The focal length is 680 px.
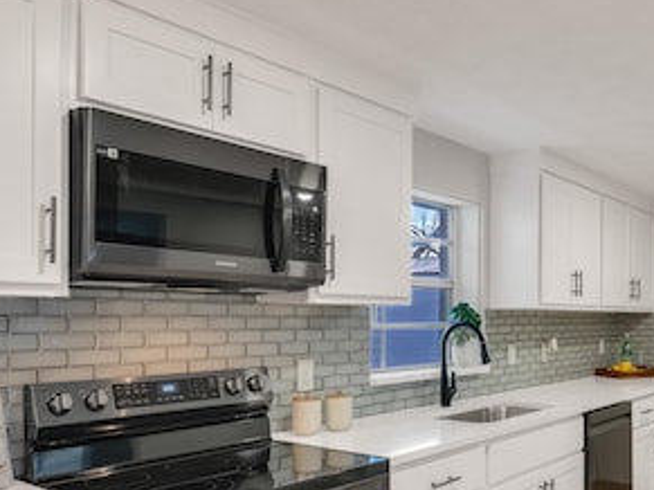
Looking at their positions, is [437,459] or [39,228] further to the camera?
[437,459]

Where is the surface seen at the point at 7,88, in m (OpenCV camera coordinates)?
(-0.71, -0.35, 1.82)

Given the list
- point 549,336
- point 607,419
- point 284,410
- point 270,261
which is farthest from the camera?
point 549,336

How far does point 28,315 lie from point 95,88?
657 millimetres

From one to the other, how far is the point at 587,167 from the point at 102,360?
10.1 feet

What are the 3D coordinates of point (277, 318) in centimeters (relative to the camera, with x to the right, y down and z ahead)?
(-17, 29, 271)

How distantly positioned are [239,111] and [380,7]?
21.1 inches

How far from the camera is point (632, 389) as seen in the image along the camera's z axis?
12.9ft

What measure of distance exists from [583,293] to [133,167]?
2934 mm

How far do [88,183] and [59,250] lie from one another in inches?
7.1

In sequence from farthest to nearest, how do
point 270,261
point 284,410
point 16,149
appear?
point 284,410
point 270,261
point 16,149

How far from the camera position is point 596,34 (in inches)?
88.1

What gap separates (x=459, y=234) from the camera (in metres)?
3.85

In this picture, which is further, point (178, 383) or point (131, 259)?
point (178, 383)

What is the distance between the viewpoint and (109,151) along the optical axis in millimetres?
1915

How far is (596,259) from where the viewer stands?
13.6ft

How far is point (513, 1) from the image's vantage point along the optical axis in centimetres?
206

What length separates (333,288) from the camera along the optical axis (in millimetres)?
2499

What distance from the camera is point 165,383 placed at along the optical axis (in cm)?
227

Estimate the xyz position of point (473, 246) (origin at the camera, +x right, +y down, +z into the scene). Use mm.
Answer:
(833, 8, 3793)

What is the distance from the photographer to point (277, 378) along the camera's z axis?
2.68 metres

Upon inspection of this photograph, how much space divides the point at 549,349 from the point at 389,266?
2.09 meters

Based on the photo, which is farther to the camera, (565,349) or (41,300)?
(565,349)
